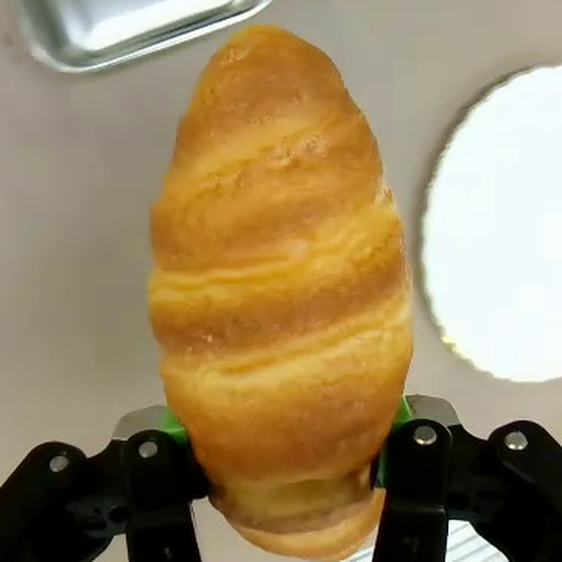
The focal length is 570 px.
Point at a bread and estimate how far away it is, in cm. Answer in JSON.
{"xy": [281, 285], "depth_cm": 10.0}
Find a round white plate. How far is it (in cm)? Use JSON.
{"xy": [547, 215], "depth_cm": 34.5}
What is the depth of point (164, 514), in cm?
8.6
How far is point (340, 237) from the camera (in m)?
0.100
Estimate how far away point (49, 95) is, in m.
0.298
